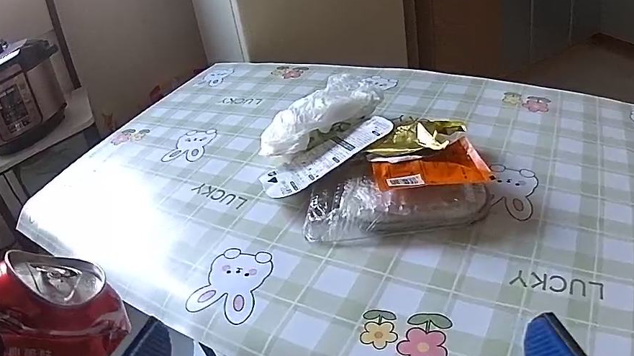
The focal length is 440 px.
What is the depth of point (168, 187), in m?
0.58
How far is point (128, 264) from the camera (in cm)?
47.2
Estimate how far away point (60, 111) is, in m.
1.02
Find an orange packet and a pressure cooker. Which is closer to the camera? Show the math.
Orange packet: at (454, 166), depth ≈ 45.4 cm
Pressure cooker: at (14, 98), depth ≈ 85.0 cm
Compare the depths: 45.4 < 85.0
Answer: orange packet
